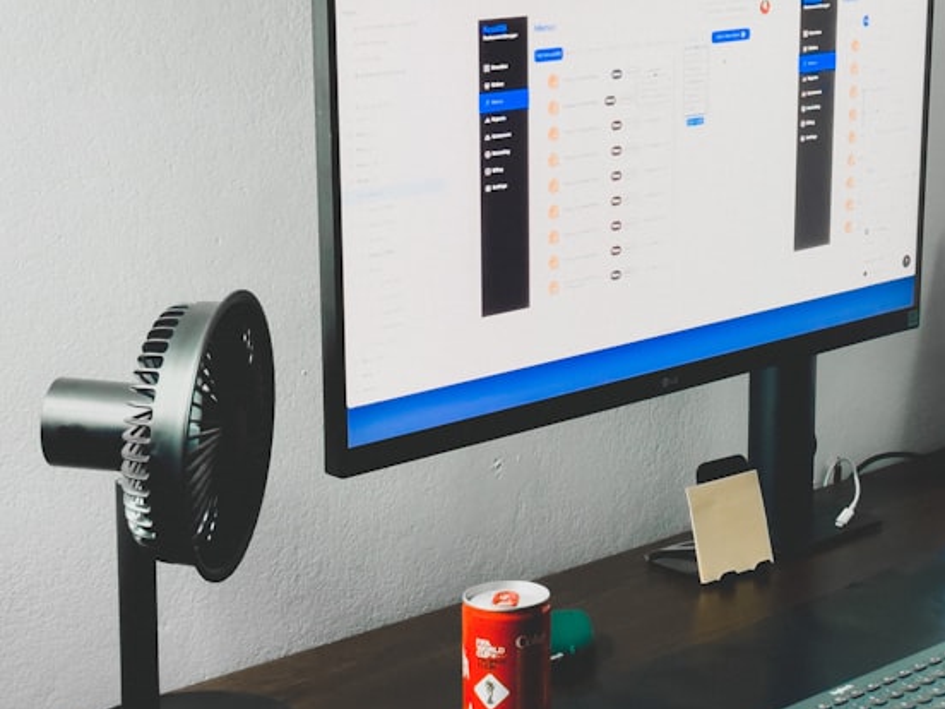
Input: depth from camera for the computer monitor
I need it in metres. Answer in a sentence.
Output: The computer monitor sits about 1.99 metres away.
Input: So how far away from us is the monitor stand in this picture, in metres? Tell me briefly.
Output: Approximately 2.25 metres.
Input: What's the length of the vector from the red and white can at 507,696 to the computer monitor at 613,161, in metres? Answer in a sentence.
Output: My estimate is 0.40 metres.
